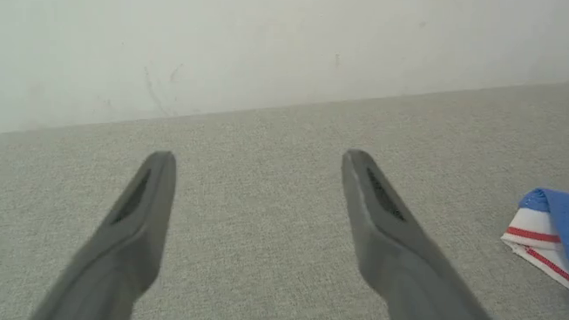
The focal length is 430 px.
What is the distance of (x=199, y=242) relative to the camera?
28.5 centimetres

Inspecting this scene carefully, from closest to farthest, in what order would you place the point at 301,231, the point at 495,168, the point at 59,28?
the point at 301,231 → the point at 495,168 → the point at 59,28

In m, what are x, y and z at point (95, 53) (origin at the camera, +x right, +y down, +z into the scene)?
(-0.245, -0.137, 0.536)

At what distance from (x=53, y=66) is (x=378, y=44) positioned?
1.456 feet

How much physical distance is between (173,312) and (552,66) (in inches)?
28.47

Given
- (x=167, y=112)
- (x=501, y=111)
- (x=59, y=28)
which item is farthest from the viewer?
(x=167, y=112)

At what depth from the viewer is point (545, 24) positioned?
0.652 meters

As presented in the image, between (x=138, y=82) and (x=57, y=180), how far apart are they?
0.829ft

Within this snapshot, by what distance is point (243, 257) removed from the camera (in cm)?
27.5

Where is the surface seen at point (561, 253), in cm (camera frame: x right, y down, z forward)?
(16.4, 5.5, 26.4)

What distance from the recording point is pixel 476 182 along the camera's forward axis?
328 mm

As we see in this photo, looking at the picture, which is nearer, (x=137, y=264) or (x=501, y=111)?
(x=137, y=264)

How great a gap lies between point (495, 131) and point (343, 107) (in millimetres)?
138

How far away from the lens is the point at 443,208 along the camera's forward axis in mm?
306

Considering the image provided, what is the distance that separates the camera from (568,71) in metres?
0.710

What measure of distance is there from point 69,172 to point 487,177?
33.7 cm

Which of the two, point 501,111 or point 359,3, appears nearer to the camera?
point 501,111

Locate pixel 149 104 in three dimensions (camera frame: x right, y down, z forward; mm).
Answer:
(-191, -78, 597)

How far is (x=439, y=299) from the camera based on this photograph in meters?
0.069

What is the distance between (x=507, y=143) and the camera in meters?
0.369

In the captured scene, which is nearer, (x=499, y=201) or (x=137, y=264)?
(x=137, y=264)

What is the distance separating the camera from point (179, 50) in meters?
0.556

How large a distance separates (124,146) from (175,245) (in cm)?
15.1
